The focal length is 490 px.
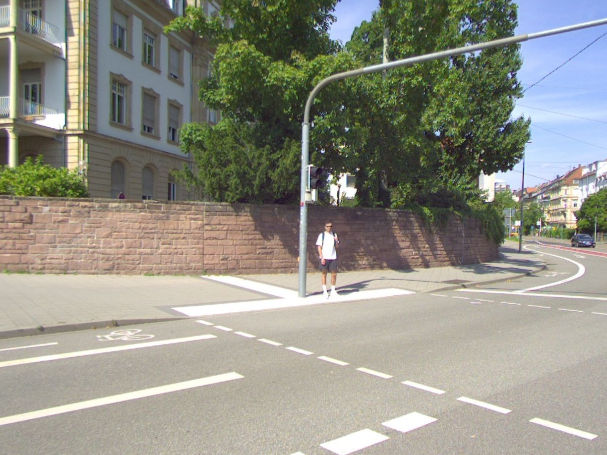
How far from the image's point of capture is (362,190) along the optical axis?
20091mm

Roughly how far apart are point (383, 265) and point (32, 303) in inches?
509

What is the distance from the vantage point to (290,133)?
16.9 m

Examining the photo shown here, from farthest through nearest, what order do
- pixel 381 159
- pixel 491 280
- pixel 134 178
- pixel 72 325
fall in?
pixel 134 178 > pixel 381 159 > pixel 491 280 > pixel 72 325

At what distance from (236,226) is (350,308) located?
6.94 m

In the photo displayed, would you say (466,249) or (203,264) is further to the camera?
(466,249)

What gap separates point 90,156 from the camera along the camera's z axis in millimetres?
27158

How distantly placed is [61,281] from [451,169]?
25.8 m

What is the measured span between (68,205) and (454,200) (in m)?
16.9

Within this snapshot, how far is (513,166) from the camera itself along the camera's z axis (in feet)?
114

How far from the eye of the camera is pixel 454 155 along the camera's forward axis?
33846 millimetres

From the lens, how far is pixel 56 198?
14.9 m

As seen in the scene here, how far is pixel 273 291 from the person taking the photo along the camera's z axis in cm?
1283

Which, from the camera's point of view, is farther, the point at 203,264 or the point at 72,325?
the point at 203,264

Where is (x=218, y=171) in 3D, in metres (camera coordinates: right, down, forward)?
(-2.79, -1.77, 16.37)

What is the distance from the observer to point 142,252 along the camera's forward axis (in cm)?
1544

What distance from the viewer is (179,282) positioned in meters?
13.8

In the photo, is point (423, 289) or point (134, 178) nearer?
point (423, 289)

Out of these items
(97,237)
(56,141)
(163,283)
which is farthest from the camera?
(56,141)

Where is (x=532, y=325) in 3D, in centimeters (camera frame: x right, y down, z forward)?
(398, 164, 849)

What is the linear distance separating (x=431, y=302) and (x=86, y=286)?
8.48 m

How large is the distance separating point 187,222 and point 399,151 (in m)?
9.35

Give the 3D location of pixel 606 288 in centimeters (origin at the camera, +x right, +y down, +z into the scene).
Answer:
(923, 179, 1483)
